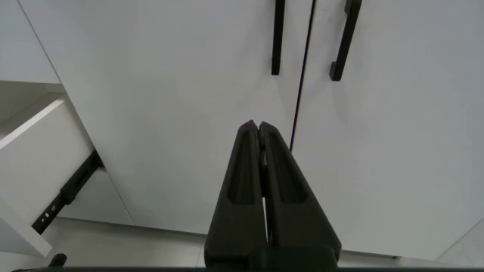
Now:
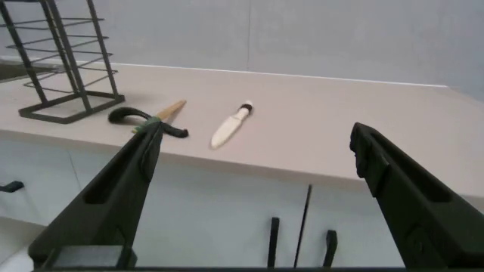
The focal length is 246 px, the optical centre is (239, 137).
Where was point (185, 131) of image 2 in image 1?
out of view
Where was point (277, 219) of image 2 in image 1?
out of view
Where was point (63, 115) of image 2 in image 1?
out of view
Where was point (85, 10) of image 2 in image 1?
out of view
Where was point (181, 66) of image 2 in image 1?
out of view
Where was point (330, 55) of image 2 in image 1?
out of view
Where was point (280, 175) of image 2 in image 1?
out of view
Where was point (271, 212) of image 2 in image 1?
out of view
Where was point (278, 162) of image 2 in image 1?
out of view
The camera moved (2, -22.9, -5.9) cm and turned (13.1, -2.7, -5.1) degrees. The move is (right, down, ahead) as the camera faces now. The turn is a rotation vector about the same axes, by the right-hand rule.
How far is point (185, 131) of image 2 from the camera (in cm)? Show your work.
In image 1: out of view, so can't triangulate
Depth ≈ 38.9 cm
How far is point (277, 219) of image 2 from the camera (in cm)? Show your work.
In image 1: out of view, so can't triangulate
Depth ≈ 36.8 cm
